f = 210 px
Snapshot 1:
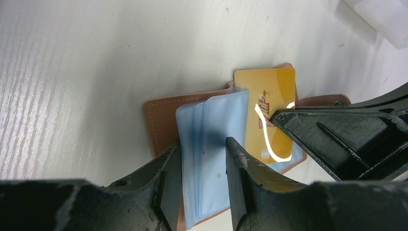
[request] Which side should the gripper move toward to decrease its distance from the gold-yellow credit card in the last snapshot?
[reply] Right.
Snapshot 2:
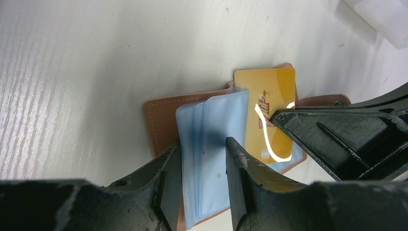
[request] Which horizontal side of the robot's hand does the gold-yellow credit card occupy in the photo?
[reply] Right.
